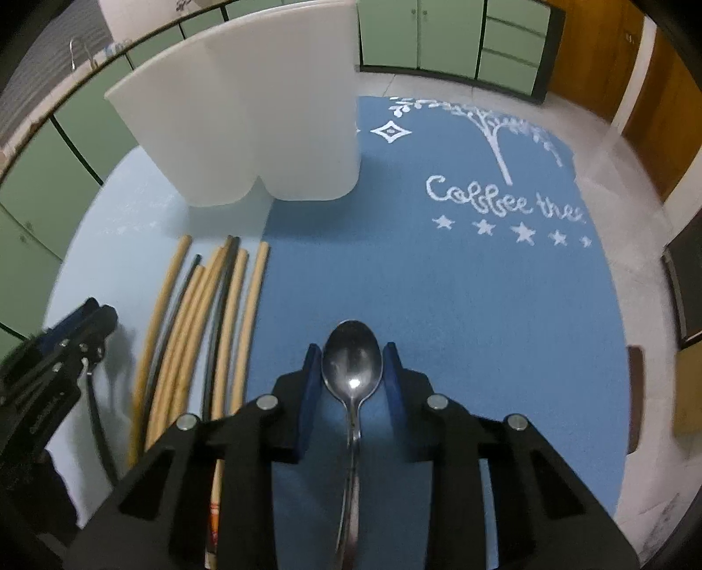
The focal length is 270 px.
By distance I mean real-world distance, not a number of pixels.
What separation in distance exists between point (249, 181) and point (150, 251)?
106mm

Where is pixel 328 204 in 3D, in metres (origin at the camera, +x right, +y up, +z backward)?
(-0.015, 0.055, -0.172)

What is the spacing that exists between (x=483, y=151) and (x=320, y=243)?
0.159 m

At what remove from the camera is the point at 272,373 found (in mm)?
130

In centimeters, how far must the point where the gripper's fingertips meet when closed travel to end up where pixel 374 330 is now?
1.9

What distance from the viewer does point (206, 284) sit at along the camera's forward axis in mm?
153

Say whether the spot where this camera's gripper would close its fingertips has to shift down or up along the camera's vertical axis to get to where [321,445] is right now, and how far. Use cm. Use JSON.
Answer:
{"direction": "down", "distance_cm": 4.0}

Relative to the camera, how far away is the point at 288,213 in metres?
0.173

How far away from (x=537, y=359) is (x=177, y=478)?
6.43 inches

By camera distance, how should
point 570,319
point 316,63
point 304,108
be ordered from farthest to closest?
point 570,319, point 304,108, point 316,63

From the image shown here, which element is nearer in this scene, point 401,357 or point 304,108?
point 304,108

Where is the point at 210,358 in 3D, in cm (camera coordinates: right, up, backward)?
(-7.8, -4.0, -13.0)

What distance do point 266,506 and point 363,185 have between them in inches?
7.15

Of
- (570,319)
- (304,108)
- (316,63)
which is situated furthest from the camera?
(570,319)

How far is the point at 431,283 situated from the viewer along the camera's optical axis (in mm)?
143

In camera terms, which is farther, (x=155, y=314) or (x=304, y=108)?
(x=155, y=314)

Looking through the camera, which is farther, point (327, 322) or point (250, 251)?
point (250, 251)

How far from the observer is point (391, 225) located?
0.161 metres

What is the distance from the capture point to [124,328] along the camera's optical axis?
149 millimetres

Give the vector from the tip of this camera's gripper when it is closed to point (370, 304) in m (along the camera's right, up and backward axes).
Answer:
(0.009, 0.028, -0.012)

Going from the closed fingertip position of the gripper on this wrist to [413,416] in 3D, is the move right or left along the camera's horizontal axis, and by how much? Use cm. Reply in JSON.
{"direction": "right", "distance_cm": 1.7}

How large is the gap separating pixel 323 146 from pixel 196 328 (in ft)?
0.412

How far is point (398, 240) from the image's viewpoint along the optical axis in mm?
156

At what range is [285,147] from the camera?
0.428ft

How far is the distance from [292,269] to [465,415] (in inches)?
4.72

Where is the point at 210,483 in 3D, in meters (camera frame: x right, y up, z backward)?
(-0.041, -0.058, -0.055)

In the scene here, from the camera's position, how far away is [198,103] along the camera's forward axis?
0.098 m
